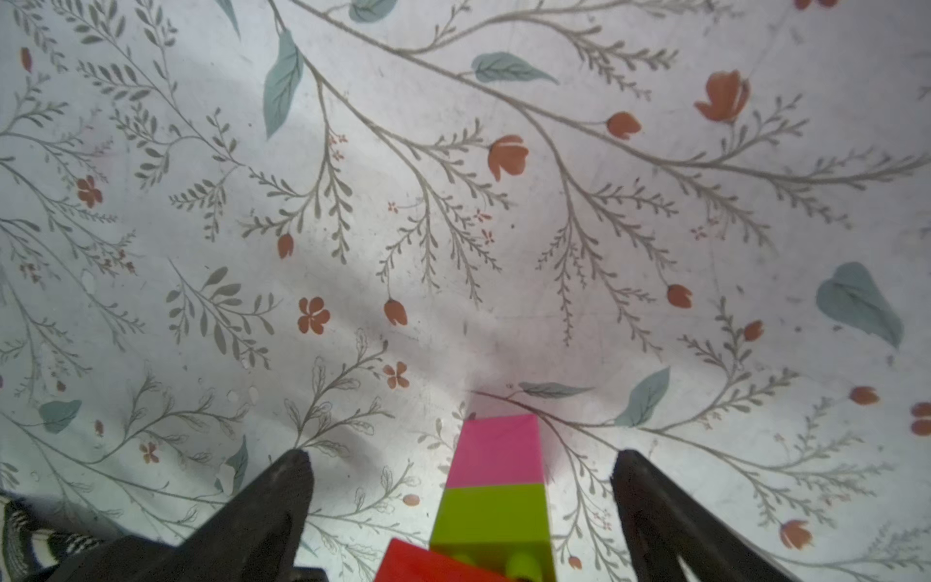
(1) From where this photo was taken, how far away is the green toy block? Give it in centimeters. Round it.
Solution: 9
